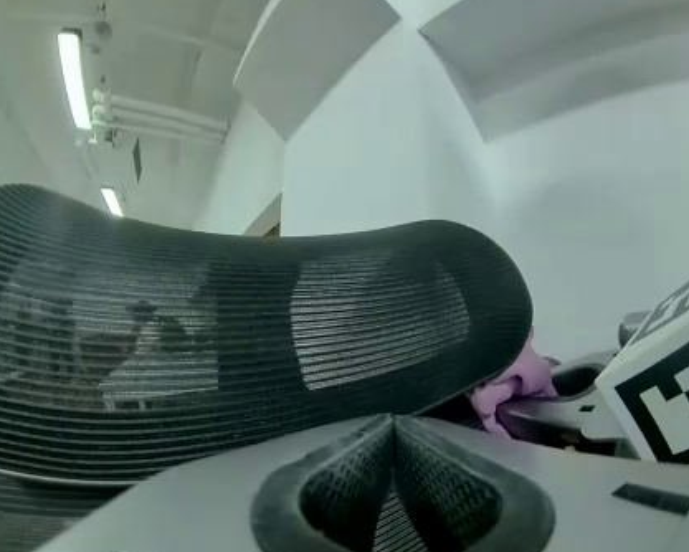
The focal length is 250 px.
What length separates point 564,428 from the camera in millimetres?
103

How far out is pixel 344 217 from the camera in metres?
0.368

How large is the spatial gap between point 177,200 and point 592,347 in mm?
4767

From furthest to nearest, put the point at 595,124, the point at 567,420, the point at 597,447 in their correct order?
the point at 595,124
the point at 567,420
the point at 597,447

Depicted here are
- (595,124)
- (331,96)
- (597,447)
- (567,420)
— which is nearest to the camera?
(597,447)

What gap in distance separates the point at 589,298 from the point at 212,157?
3.579m

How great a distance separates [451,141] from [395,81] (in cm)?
12.0

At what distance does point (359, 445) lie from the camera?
80mm

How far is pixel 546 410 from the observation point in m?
0.121

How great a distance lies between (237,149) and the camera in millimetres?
1571

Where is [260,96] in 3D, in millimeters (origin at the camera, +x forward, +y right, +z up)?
(537, -217, 434)

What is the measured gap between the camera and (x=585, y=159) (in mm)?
231

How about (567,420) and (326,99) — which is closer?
(567,420)

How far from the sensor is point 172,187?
3383mm

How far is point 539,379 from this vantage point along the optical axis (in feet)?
0.491

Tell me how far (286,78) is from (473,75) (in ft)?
1.250

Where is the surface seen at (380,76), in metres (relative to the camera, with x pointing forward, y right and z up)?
(0.324, 0.044, 0.306)

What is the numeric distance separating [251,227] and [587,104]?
1.109 m

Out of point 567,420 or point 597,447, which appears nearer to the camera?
point 597,447

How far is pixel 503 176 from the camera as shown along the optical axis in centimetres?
33.6

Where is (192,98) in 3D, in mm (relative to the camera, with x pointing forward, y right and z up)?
(2043, -1544, 1733)

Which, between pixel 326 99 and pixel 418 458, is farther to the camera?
pixel 326 99

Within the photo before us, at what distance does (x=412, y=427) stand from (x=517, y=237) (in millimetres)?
347
